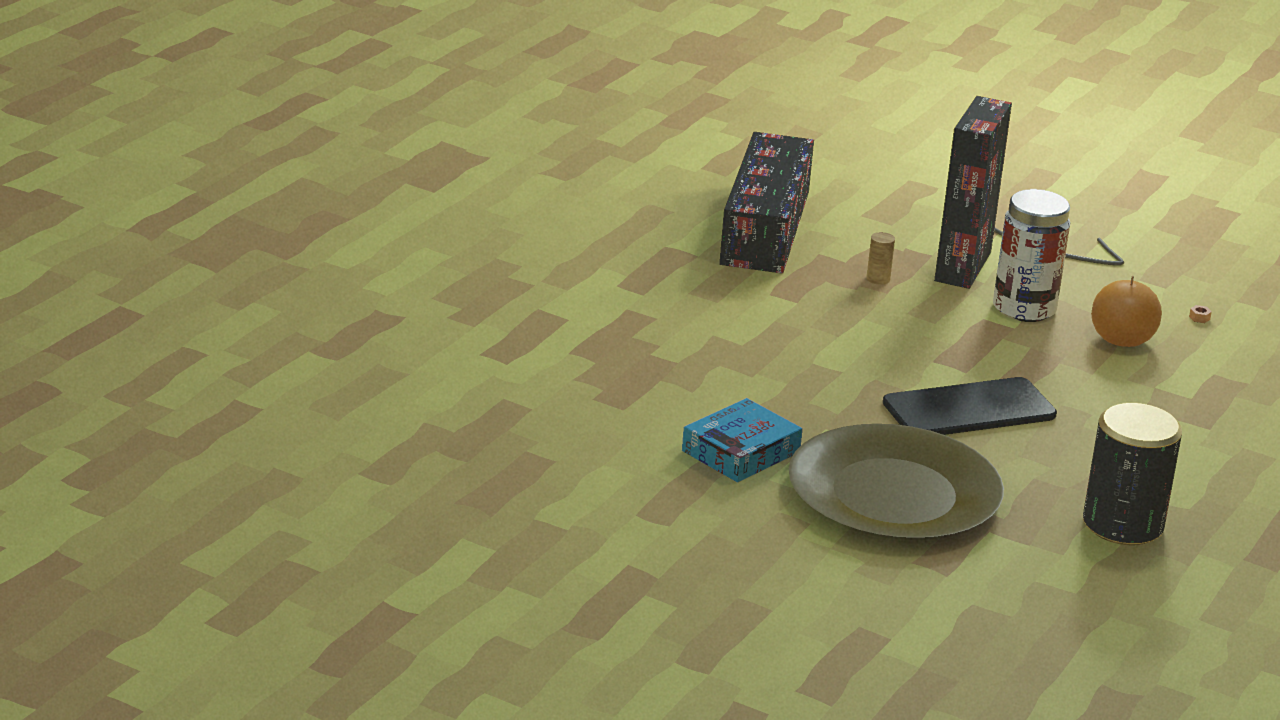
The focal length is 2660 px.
Input: What's the depth to the point at (244,605), in cm? Number only.
Output: 223
Input: Which of the two, the point at (997,661) or the cylinder at (880,258), is further from the camera?
Output: cylinder at (880,258)
Input: Estimate the distance between the camera and the plate at (896,480). Use cm. Number only.
Output: 246
Input: Which is nearer to the camera, would you say: the point at (1079,322) or the point at (1116,521)?
Output: point at (1116,521)
Input: How far off is the jar at (1032,255) from whoever took this picture, in cm? Number only.
Output: 272
Input: what depth is the nut at (1200,314) at
Use cm. Number only.
Output: 278
